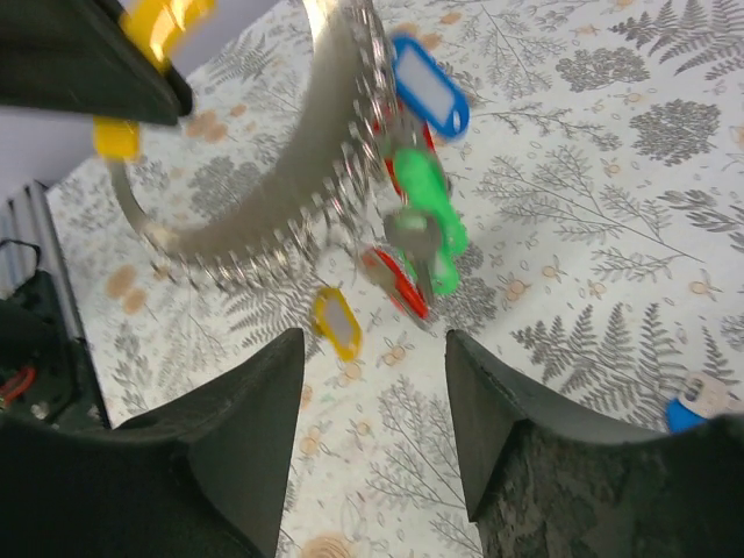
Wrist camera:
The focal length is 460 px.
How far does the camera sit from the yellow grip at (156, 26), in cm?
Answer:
About 15.6 centimeters.
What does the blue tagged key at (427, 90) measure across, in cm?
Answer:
It measures about 1.7 centimeters.
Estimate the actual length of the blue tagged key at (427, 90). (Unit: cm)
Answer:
My estimate is 3.6 centimeters.
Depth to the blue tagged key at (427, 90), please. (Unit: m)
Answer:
About 0.159 meters.
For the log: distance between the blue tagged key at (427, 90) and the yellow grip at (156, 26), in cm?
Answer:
Roughly 9.7 centimeters.
